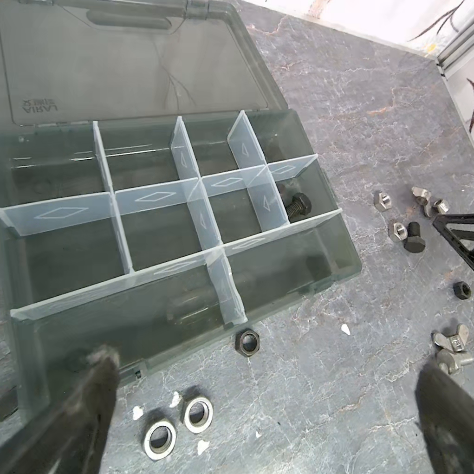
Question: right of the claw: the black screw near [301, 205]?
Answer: Yes

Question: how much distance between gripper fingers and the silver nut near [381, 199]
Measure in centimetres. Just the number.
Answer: 39.4

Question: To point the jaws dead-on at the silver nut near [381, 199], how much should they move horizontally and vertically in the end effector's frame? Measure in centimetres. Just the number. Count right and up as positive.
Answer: 17.1, -11.4

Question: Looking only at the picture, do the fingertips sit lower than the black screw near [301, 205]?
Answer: Yes

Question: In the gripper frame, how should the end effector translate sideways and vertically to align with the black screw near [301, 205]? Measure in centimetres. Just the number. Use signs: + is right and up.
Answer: 4.5, -8.1

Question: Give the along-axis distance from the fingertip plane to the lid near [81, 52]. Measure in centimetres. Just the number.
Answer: 31.1

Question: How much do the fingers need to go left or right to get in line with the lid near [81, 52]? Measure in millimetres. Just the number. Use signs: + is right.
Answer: -198

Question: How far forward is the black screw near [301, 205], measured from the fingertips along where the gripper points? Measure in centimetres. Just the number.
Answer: 25.9

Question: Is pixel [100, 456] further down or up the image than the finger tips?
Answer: Down

